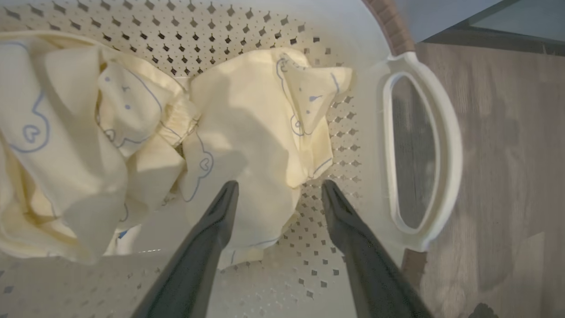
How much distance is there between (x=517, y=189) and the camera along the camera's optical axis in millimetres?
520

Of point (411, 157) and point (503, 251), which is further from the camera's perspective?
point (503, 251)

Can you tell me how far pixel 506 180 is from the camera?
49.7 cm

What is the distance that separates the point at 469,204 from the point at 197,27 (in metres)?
0.57

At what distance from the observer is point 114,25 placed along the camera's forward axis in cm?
13.8

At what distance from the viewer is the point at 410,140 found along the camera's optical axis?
377 mm

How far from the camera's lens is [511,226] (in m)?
0.51

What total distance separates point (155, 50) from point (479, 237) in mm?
658

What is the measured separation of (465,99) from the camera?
17.33 inches

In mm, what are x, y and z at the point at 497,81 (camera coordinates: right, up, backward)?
(521, 174, -494)

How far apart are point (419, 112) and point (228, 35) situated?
1.203ft

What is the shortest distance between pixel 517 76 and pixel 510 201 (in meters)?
0.33

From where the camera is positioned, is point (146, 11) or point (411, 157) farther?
point (411, 157)

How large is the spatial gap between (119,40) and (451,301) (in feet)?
2.18

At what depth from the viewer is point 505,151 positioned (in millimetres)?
499

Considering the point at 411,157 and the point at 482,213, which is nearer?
the point at 411,157

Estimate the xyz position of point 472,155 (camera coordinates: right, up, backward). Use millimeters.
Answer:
(405, -5, -443)

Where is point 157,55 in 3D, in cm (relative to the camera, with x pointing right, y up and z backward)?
(-10.0, 7.9, -17.2)

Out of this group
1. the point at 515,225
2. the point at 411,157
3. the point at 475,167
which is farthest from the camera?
the point at 515,225

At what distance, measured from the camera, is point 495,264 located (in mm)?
481

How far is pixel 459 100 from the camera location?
0.43 m

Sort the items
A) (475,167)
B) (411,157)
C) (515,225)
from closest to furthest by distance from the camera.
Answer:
1. (411,157)
2. (475,167)
3. (515,225)

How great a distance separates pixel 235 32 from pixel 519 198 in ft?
2.54
